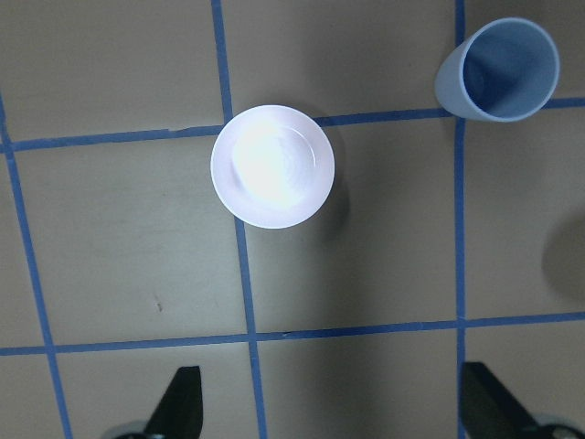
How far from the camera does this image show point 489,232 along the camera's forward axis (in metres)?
0.462

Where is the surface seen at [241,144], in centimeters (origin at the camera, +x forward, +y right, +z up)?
(43.9, -5.5, 7.9)

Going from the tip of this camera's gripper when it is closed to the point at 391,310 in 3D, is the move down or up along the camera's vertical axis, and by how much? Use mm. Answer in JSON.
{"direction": "down", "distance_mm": 44}

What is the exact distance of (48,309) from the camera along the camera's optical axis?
48.5cm

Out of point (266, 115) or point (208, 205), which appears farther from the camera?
point (208, 205)

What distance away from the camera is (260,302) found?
0.481m

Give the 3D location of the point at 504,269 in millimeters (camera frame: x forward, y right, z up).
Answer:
(470, 232, -53)

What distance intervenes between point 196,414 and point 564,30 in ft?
1.588

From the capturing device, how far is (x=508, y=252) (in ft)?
1.530

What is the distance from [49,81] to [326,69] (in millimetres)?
284

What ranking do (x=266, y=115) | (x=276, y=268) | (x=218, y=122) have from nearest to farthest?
(x=266, y=115) → (x=218, y=122) → (x=276, y=268)

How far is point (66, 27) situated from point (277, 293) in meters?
0.350

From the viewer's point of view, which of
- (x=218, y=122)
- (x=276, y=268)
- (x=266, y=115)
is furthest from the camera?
(x=276, y=268)

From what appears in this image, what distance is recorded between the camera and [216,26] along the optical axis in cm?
42.2

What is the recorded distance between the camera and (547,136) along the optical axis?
1.446 ft

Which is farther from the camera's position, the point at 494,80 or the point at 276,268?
the point at 276,268

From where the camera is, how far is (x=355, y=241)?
46.5cm

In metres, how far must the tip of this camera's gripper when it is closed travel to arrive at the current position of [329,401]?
0.381

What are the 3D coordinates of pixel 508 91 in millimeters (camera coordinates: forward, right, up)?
(392, 198, 120)

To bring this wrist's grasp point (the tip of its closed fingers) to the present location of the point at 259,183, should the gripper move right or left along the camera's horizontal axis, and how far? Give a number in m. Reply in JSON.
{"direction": "left", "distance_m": 0.050}

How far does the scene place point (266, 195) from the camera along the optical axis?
45.2 cm

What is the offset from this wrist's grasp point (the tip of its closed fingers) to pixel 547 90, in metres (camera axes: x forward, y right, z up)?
(0.176, 0.189, 0.162)

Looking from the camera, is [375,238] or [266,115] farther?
[375,238]

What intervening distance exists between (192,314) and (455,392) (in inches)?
12.70

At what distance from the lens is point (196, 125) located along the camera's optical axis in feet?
1.450

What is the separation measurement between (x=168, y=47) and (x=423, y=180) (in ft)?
0.972

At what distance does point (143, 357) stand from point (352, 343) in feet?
0.799
